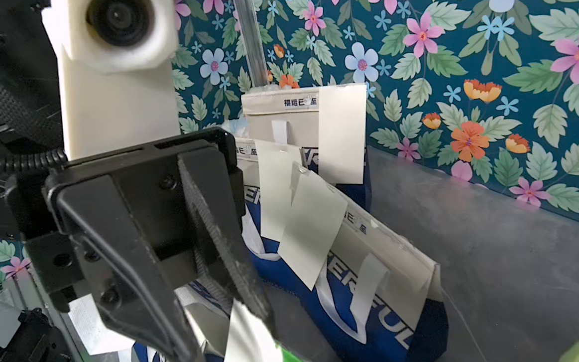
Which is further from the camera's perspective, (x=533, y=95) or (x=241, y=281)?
(x=533, y=95)

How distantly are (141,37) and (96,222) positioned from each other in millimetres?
65

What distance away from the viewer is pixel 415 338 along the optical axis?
343mm

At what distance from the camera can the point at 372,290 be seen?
33.5cm

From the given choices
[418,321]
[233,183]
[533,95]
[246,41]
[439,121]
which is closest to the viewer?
[233,183]

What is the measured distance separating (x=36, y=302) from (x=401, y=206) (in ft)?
2.576

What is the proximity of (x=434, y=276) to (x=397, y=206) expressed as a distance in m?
0.424

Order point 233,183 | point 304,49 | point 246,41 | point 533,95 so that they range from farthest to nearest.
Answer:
point 246,41 > point 304,49 > point 533,95 > point 233,183

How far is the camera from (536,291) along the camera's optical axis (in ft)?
1.711

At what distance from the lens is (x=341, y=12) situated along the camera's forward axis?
2.413 feet

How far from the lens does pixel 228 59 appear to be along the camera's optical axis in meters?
0.941

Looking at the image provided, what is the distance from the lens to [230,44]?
0.932 metres

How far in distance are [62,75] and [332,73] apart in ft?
2.532

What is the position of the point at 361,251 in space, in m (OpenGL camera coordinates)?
(0.074, -0.068, -0.349)

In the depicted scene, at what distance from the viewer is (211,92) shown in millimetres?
946

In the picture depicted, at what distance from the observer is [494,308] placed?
0.511 meters

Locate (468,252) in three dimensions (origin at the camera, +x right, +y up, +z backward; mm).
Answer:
(306, -117, -591)

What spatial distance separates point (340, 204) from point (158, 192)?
0.789ft

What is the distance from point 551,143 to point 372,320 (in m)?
0.466

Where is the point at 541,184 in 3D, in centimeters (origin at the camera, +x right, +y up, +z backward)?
(45.7, -0.8, -63.8)

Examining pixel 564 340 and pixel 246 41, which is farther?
pixel 246 41

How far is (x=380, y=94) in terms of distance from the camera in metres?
0.777

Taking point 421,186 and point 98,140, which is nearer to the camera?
point 98,140
